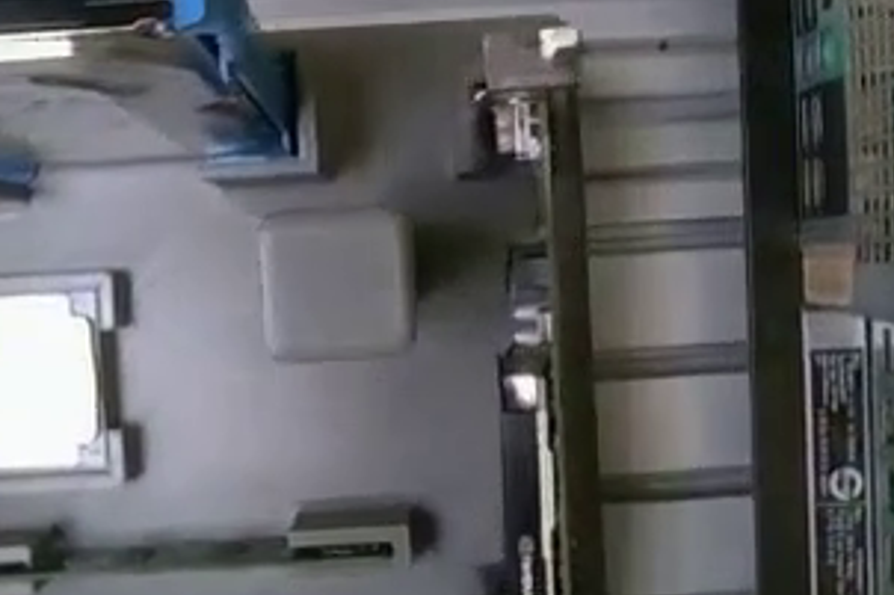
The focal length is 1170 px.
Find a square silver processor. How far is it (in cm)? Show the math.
Pixel: (7, 338)
Endpoints: (29, 291), (37, 475)
Span in the image = √((37 − 29)² + (475 − 291)²) = 184 px
Physical span ≈ 5.5 cm
Distance from the camera = focal length × physical span ÷ span in the image = 1170 × 5.5 ÷ 184 = 35.0 cm
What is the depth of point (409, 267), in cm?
22.2
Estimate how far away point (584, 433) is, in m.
0.361
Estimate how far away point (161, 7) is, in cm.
21.0
